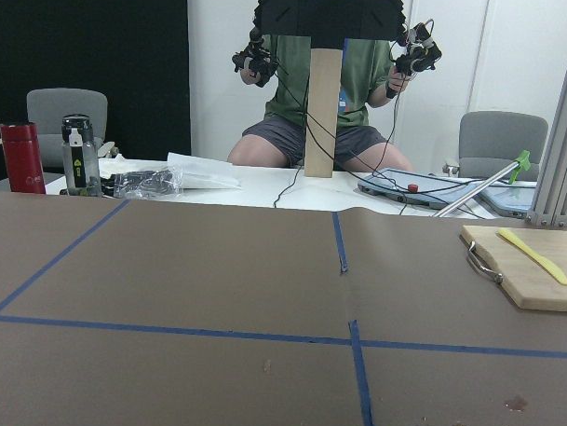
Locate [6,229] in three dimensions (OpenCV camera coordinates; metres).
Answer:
(-0.439, 0.027, 0.686)

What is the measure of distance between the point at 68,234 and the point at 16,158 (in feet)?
0.982

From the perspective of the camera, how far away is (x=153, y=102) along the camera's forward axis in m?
2.484

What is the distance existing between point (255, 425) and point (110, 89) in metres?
2.472

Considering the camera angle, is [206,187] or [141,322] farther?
[206,187]

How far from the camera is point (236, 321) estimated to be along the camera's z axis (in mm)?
485

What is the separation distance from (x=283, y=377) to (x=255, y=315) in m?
0.104

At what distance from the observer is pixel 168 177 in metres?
1.142

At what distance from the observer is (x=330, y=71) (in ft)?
4.306

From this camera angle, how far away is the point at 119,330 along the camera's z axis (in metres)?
0.461

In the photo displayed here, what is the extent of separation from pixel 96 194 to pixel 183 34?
1.720m

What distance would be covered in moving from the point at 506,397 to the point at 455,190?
919 mm

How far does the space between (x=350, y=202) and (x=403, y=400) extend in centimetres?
84.1

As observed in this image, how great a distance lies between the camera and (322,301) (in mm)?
529

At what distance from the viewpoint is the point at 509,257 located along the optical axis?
0.627m

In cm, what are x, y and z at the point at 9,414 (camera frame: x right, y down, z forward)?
(-22.4, 16.5, 35.2)

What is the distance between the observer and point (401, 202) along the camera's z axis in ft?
3.955

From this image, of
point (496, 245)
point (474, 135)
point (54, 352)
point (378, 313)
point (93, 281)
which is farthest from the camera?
point (474, 135)

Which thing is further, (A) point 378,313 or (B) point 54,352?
(A) point 378,313

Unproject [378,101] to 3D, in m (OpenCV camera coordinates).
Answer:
(0.387, -0.455, 1.768)

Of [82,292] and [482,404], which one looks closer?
[482,404]

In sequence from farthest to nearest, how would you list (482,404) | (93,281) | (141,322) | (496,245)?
(496,245) → (93,281) → (141,322) → (482,404)

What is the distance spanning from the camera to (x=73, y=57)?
2.407 metres
